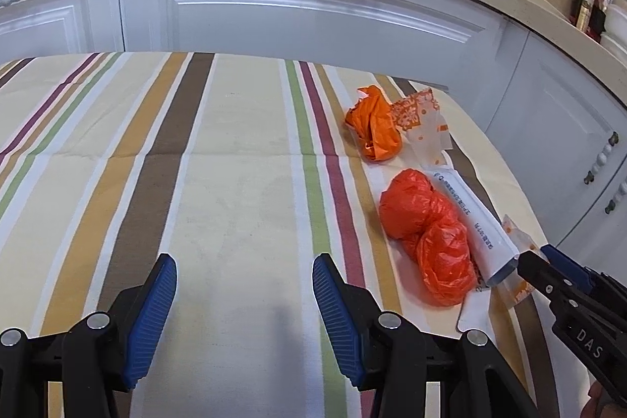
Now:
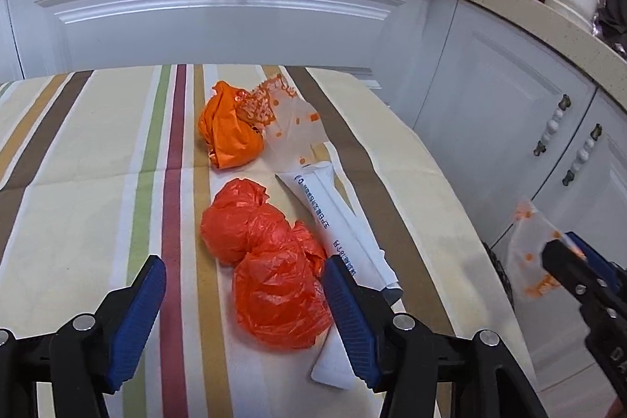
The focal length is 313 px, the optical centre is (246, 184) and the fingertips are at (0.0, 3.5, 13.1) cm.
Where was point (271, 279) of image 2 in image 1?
[453, 243]
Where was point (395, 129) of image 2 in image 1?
[486, 146]
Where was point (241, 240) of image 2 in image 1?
[425, 215]
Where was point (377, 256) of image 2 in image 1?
[507, 239]
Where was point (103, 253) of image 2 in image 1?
[286, 223]
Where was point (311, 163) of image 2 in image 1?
[441, 165]
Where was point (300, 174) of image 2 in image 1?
[438, 172]
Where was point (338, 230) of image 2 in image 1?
[477, 216]
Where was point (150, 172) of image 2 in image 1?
[311, 156]
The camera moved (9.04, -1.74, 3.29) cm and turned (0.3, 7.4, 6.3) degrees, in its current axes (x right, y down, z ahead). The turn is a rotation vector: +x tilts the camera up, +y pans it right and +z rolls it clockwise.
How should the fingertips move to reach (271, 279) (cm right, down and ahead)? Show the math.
Match in image 1: (453, 243)
Lens distortion: too large to triangulate
Depth by eye ≈ 12.9 cm
Right of the camera ≈ 1.1 cm
Down from the camera ≈ 4.1 cm
Offset = (right, down, depth) - fingertips = (1.1, 4.1, 12.9) - (0.0, 3.5, 13.1) = (1.1, 0.6, -0.2) cm
Between the fingers? yes
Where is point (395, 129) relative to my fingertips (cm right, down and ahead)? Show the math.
Match in image 1: (486, 146)
Lens distortion: too large to triangulate
Depth by eye ≈ 30.3 cm
Right of the camera ≈ 15.9 cm
Down from the camera ≈ -5.9 cm
Offset = (right, down, depth) - fingertips = (15.9, -5.9, 30.3) - (0.0, 3.5, 13.1) = (15.9, -9.4, 17.2) cm
Between the fingers? no
